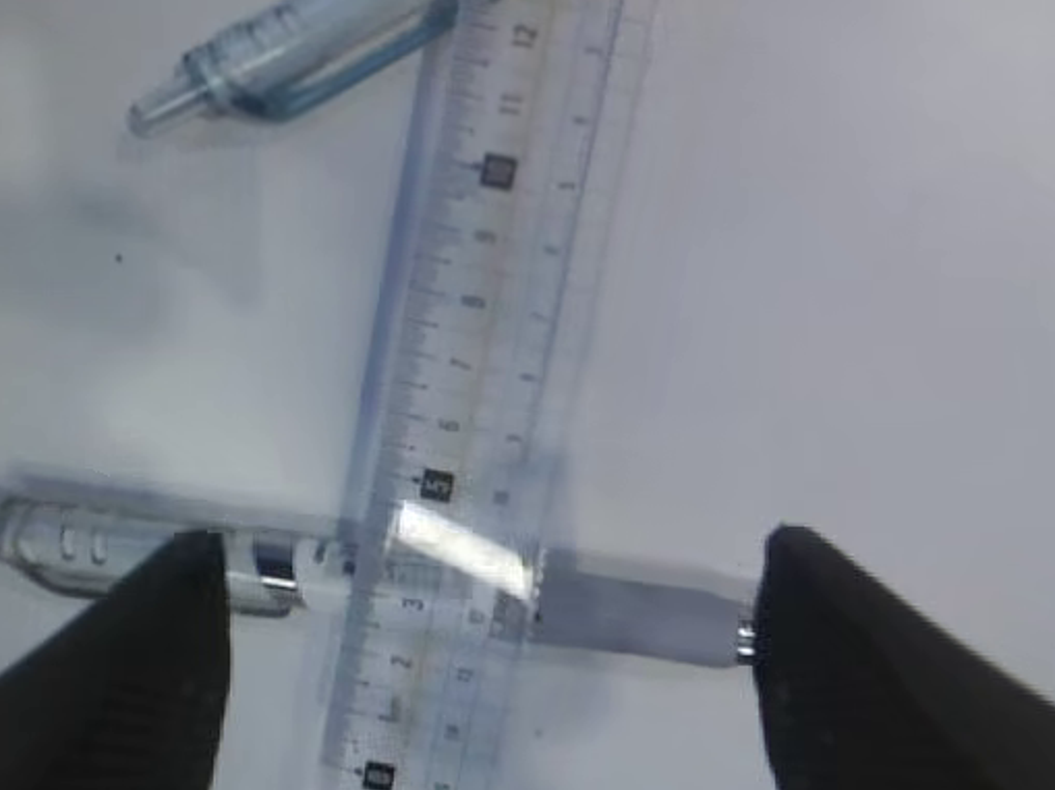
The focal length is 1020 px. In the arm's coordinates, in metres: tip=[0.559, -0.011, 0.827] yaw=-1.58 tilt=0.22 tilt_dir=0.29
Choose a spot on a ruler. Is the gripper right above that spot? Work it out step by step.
Ruler: pixel (529, 92)
Spot straight below the gripper: (507, 491)
Offset right in the picture ≈ 0.003 m
Offset up in the picture ≈ 0.062 m
Picture right, in the arm's axes = (cos(yaw), sin(yaw)) = (cos(-1.58), sin(-1.58)) = (-0.009, -1.000)
Picture up, in the arm's axes = (-sin(yaw), cos(yaw)) = (1.000, -0.009)
Move = offset right * picture right + offset up * picture up = 0.003 * (-0.009, -1.000) + 0.062 * (1.000, -0.009) = (0.062, -0.004) m
Goal = tip + move = (0.559, -0.011) + (0.062, -0.004) = (0.621, -0.015) m
Length of the move = sqrt(0.062^2 + (-0.004)^2) = 0.062 m
Lined up (within 0.02 m)? 0.062 >= 0.02, so no
